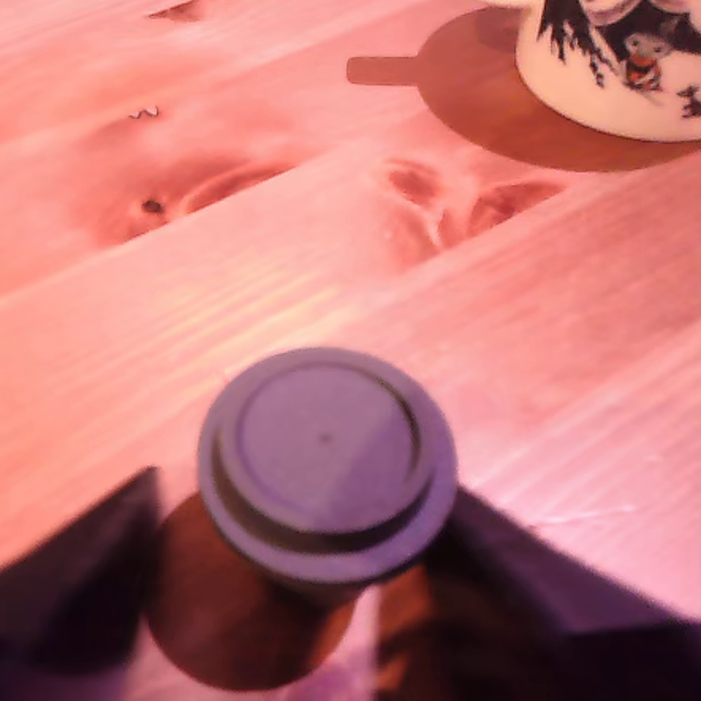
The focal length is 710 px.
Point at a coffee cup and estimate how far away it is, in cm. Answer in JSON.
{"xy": [329, 462], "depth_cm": 9.9}
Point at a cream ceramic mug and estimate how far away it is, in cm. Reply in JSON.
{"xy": [638, 29], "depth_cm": 17.4}
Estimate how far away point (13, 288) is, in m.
0.17
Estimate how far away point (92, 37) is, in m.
0.24
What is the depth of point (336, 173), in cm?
19.4
